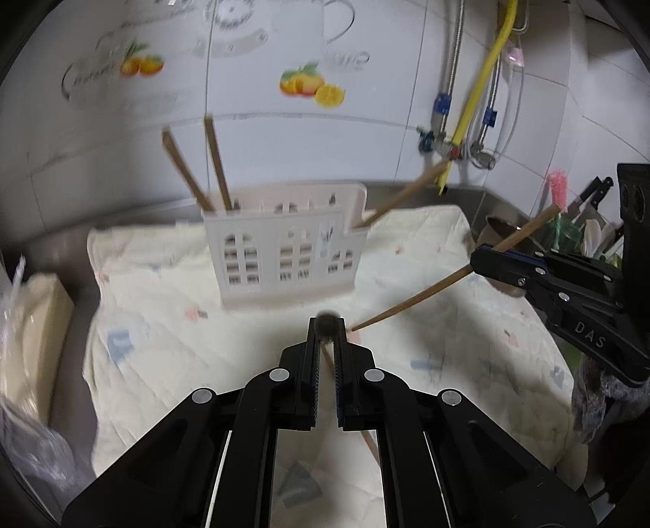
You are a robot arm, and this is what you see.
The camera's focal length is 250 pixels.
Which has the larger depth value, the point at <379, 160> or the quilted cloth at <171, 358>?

point at <379, 160>

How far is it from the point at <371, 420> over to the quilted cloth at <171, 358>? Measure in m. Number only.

0.268

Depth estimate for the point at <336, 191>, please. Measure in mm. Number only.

319

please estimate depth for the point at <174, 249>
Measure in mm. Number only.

307

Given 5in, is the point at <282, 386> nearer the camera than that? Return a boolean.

True

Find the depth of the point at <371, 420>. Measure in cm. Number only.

6.8

